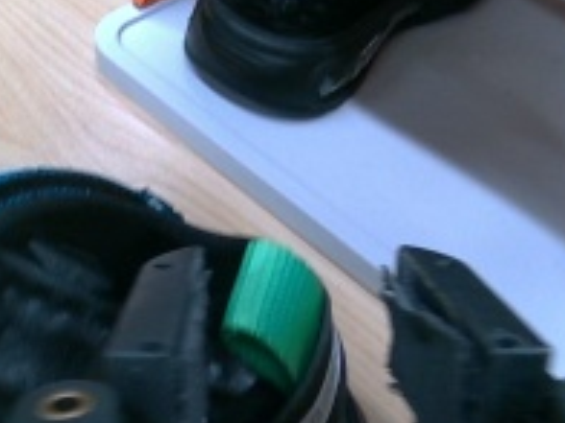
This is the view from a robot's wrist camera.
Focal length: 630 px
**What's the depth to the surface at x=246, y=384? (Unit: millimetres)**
112

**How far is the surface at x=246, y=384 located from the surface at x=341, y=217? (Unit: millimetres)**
119

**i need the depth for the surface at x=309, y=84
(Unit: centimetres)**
24.3

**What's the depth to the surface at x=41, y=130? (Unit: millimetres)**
240

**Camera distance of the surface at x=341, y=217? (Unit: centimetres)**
22.4

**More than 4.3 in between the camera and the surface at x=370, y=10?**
yes

